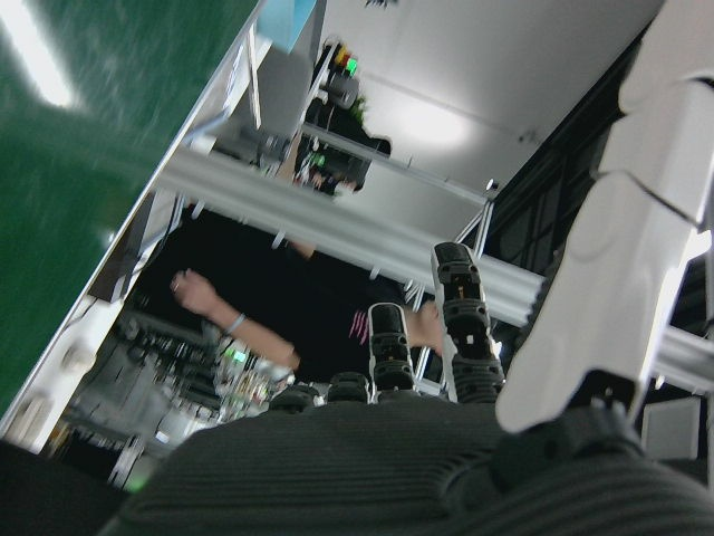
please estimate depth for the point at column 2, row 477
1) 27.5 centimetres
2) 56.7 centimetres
2) 56.7 centimetres
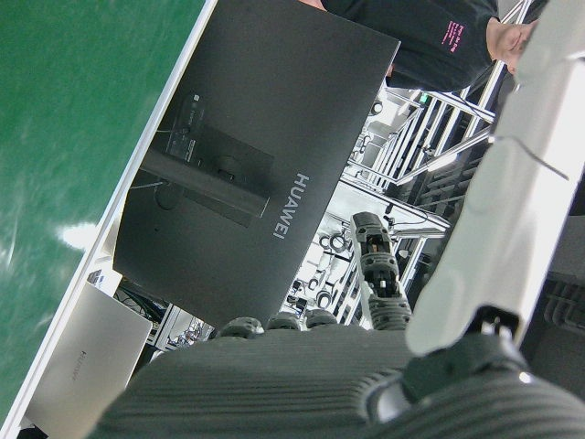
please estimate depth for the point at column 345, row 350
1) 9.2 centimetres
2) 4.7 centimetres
1) 9.2 centimetres
